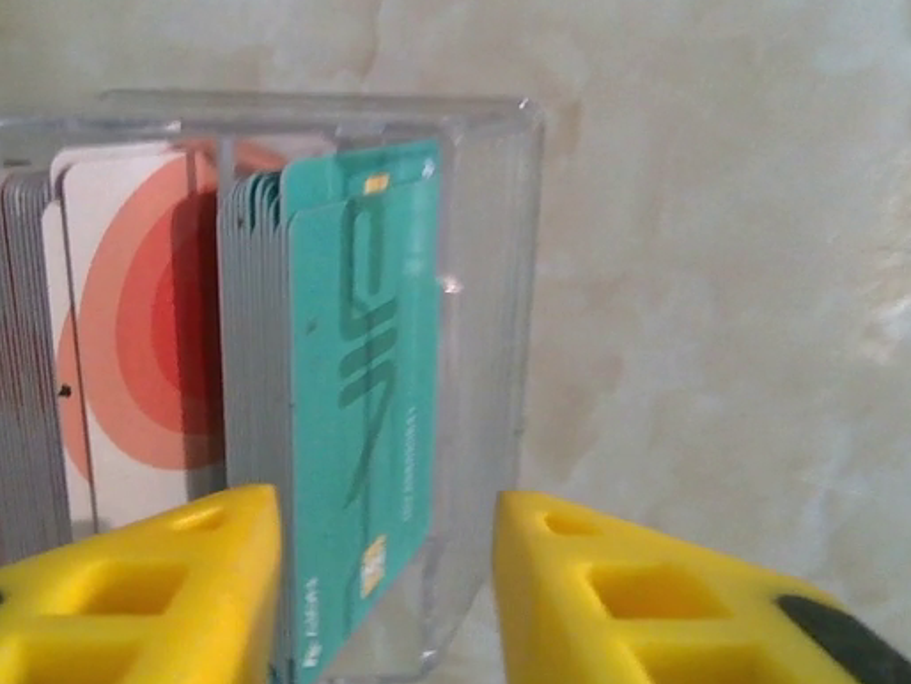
**Question:** To bring the red-and-white card at column 137, row 335 toward the teal card at column 358, row 353, should the gripper drag it leftward in the image?
A. no
B. yes
**Answer:** A

**Question:** Someone behind the camera is looking at the teal card at column 358, row 353. Which way should they turn their head to see the red-and-white card at column 137, row 335, right or left?
A. left
B. right
**Answer:** A

